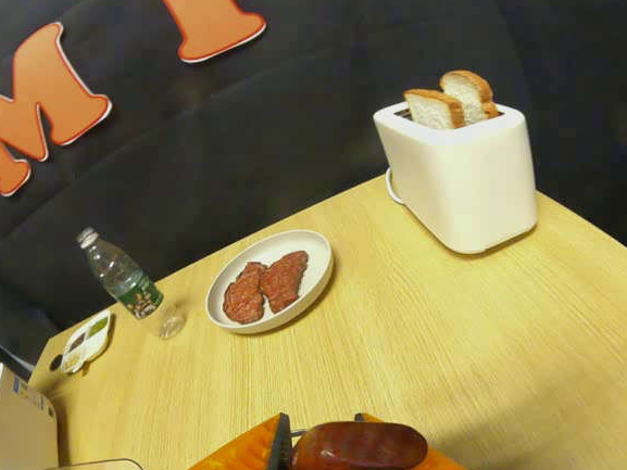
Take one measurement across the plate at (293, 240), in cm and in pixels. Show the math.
Physical size: about 20.5 cm
Edge pixels: (207, 314), (332, 252)
Size in the image = sqrt((332 - 207)^2 + (314 - 252)^2) = 140 px
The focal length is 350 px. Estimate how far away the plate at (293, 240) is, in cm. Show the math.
Depth = focal length * physical size / size in the image = 350 * 20.5 / 140 = 51.2 cm
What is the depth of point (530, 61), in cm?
49.5
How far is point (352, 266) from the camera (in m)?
0.465
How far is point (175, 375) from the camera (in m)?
0.438
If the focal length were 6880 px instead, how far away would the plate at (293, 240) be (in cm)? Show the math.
Depth = focal length * physical size / size in the image = 6880 * 20.5 / 140 = 1007.4 cm
